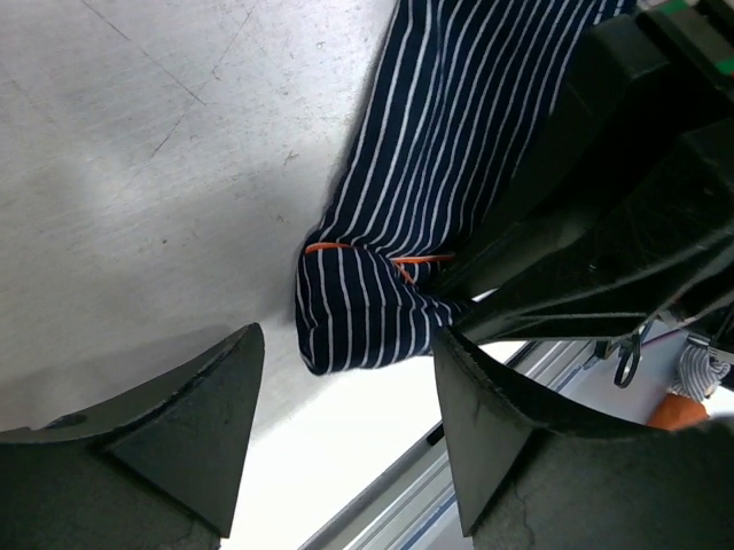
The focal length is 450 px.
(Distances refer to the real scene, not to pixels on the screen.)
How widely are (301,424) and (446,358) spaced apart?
0.097m

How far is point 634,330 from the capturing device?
16.8 centimetres

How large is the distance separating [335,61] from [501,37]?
0.073 meters

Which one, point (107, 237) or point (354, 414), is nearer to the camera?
point (107, 237)

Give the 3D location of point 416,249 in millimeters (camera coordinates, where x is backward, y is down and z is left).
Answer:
(-178, -12, -21)

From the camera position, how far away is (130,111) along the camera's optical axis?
10.9cm

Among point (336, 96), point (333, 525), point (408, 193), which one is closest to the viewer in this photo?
point (336, 96)

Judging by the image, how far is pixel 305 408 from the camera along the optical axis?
193 mm

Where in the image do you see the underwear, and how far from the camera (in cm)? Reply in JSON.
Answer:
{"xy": [447, 148], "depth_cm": 17.4}

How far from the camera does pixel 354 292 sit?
0.158 meters

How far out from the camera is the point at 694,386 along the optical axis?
736 millimetres

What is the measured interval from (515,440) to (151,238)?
0.346ft

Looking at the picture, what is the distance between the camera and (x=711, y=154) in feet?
0.314

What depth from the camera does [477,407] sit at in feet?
0.300

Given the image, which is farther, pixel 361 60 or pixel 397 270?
pixel 397 270

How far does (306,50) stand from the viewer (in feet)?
0.433

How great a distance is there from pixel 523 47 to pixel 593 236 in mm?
92

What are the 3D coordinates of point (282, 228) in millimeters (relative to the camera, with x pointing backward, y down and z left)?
(-151, -17, 27)
